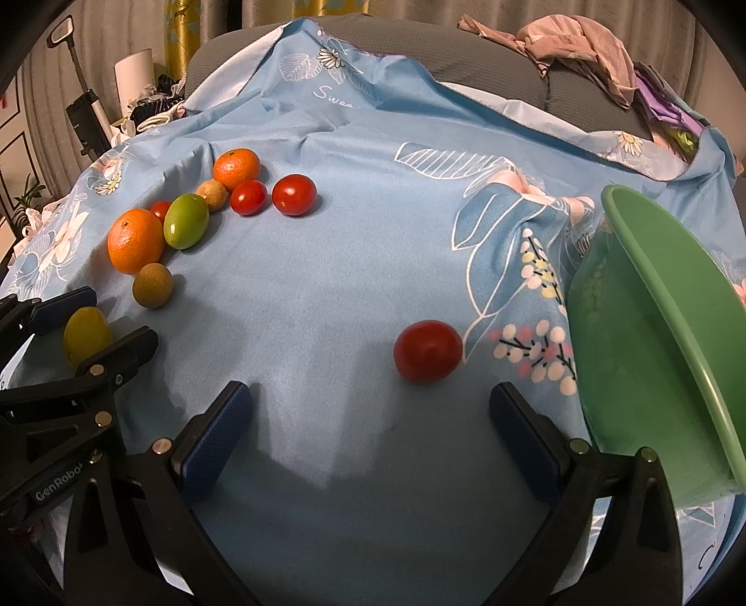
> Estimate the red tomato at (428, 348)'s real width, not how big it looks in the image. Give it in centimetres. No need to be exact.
3
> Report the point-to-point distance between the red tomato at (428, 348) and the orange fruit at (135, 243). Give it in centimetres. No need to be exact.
18
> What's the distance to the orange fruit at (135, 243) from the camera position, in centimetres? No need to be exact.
13
